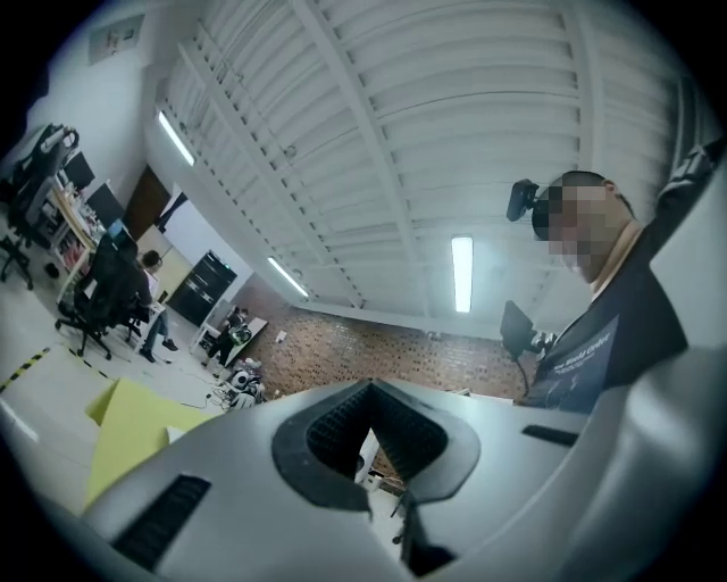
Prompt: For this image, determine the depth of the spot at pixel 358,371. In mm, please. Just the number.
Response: 2798

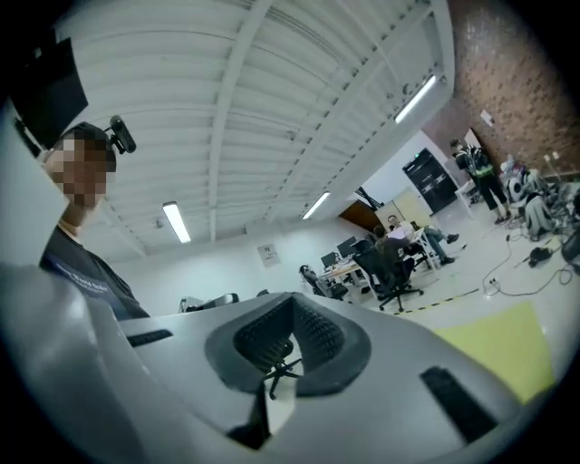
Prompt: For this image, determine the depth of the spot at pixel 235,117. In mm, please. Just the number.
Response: 1231

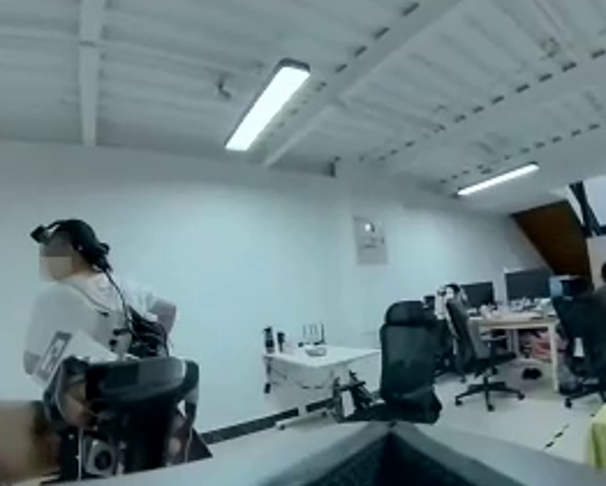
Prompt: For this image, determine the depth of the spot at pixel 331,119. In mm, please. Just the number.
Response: 3318

